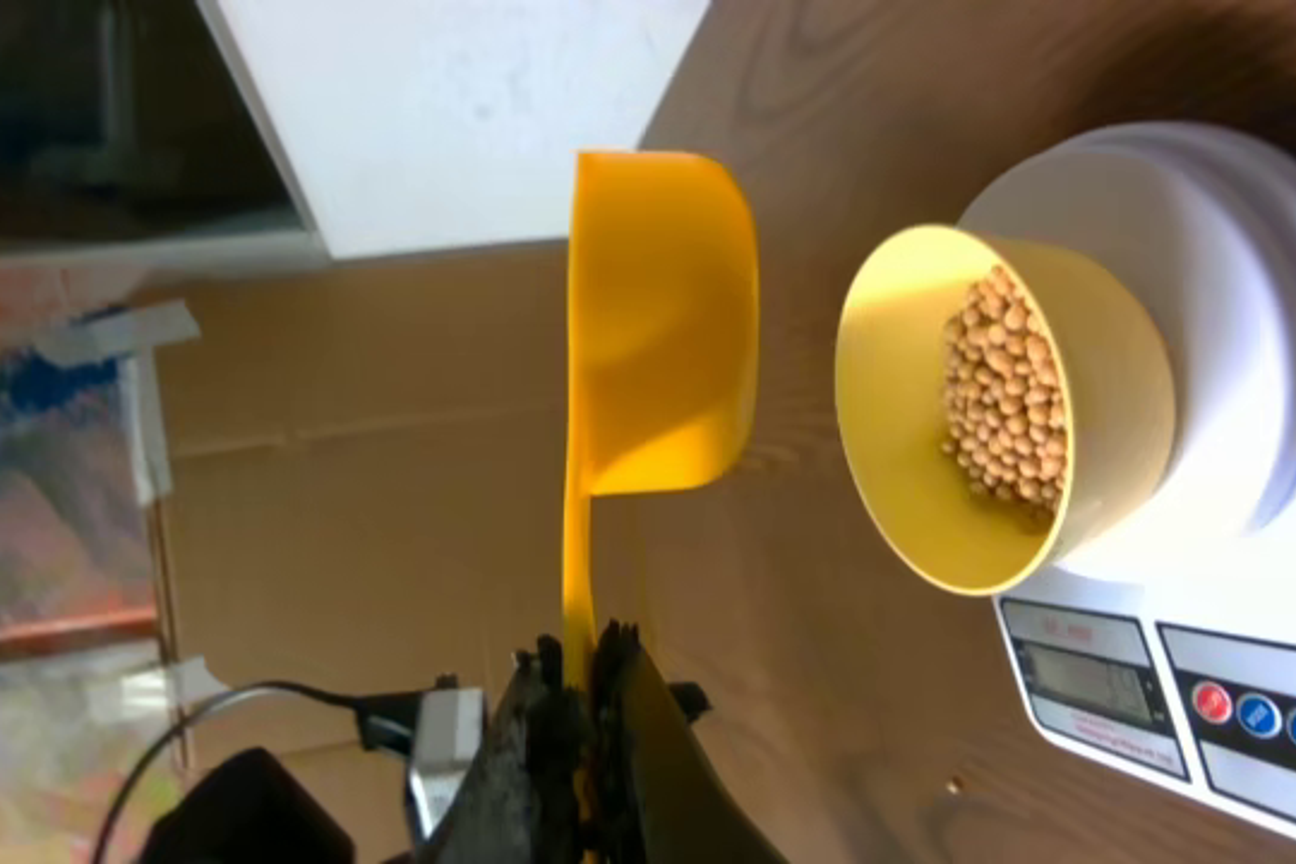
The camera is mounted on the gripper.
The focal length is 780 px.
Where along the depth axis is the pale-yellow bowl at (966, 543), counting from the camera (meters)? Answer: That's 0.272 m.
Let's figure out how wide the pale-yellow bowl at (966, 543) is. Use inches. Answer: Around 4.5 in, I'd say.
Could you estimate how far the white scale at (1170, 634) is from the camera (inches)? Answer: I'd say 9.7 in.
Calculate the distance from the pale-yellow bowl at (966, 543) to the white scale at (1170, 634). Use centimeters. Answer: I'd say 6.4 cm.
